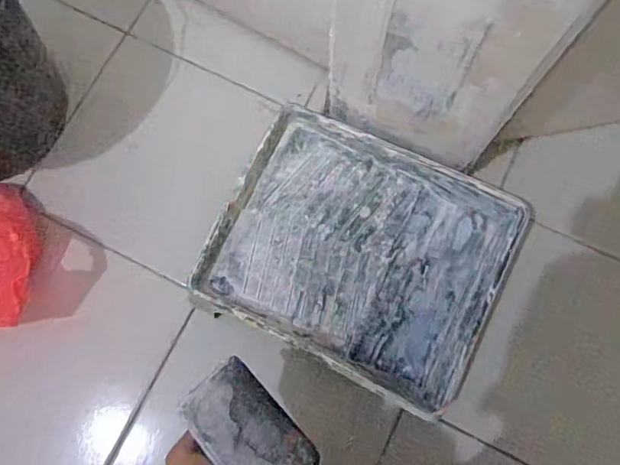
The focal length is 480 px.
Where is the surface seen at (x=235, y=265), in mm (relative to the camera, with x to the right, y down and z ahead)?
(-93, 42, 610)

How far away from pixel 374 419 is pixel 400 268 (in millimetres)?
193

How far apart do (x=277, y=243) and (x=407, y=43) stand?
0.285m

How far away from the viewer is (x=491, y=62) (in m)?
0.423

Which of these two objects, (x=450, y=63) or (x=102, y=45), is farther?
(x=102, y=45)

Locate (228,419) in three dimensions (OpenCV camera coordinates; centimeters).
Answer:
(-6.9, 16.0, 41.4)

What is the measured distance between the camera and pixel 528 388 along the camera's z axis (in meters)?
0.707

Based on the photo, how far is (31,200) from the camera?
0.628 metres

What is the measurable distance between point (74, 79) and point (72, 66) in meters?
0.020

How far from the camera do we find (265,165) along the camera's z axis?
63.8 cm

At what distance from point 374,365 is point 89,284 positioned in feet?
1.296

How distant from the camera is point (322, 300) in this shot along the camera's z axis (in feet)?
1.987

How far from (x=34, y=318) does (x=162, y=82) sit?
0.372 m

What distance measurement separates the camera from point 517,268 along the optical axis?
0.648 metres

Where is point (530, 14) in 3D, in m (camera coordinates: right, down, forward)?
(0.164, -0.162, 0.360)

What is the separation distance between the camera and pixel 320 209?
62.7cm

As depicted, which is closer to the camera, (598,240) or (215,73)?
(598,240)

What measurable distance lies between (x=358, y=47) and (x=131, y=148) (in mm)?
379

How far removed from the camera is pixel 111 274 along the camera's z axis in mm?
666

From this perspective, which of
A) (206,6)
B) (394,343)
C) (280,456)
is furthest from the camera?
(206,6)

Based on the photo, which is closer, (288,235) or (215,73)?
(288,235)

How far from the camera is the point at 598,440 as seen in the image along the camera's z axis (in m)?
0.636

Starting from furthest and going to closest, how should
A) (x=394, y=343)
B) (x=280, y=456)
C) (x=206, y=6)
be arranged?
(x=206, y=6)
(x=394, y=343)
(x=280, y=456)
